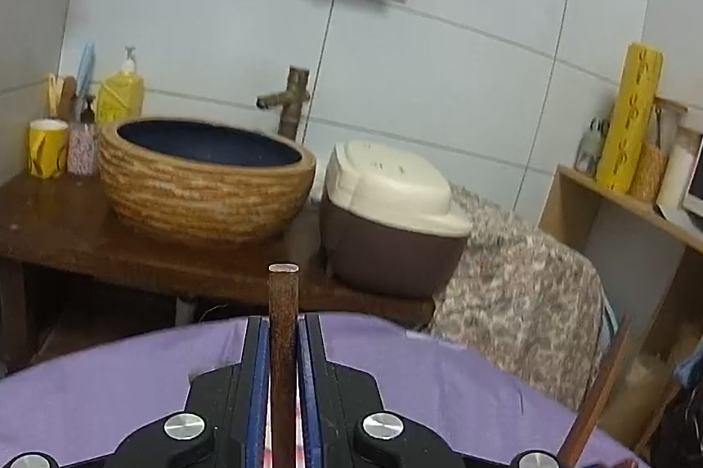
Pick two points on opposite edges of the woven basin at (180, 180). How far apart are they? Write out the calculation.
Actual size ≈ 34.0 cm
Edges: (99, 172), (308, 192)
Size in the image = √((308 - 99)² + (192 - 172)²) = 210 px
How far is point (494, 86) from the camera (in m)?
1.13
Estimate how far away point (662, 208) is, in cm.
83.9
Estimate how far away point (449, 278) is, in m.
0.78
